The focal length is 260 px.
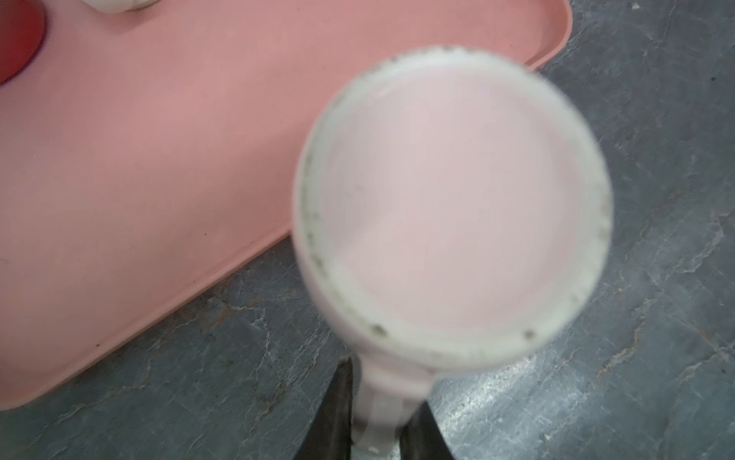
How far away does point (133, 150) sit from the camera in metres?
0.152

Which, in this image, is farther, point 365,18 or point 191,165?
point 365,18

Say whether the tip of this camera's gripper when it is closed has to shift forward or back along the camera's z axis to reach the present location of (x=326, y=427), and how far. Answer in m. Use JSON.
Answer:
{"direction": "back", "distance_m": 0.031}

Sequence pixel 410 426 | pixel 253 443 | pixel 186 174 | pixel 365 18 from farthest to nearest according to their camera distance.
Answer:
pixel 365 18 → pixel 186 174 → pixel 253 443 → pixel 410 426

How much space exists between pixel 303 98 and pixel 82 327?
6.53 inches

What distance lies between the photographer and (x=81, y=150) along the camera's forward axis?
0.152 metres

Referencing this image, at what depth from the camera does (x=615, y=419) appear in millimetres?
130

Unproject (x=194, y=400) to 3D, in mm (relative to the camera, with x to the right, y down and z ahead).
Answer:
(-93, 82, 130)

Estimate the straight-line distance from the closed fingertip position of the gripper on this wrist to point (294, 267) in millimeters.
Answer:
73

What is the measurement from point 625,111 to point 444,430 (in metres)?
0.209

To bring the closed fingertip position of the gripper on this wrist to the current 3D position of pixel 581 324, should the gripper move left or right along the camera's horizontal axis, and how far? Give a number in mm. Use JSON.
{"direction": "right", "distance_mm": 111}

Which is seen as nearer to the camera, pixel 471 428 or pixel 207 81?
pixel 471 428

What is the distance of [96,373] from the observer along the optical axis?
0.435ft

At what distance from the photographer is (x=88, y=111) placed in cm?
15.7

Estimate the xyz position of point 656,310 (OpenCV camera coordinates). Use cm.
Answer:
(15.3, 4.3, 14.0)

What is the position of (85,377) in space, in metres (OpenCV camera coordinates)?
(-0.150, 0.072, 0.132)

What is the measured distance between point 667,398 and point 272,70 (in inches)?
11.02

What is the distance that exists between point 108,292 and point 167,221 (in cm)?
4.5

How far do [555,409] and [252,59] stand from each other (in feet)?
0.838

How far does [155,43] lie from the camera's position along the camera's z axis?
0.545 feet

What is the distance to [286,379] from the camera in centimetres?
13.2

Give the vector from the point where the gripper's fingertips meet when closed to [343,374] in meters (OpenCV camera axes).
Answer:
(-0.010, -0.006, -0.010)

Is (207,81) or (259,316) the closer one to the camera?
(259,316)

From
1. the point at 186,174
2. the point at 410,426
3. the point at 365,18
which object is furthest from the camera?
the point at 365,18

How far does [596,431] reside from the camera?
129mm

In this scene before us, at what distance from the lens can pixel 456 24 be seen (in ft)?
0.560

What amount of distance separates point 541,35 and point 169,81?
0.243 m
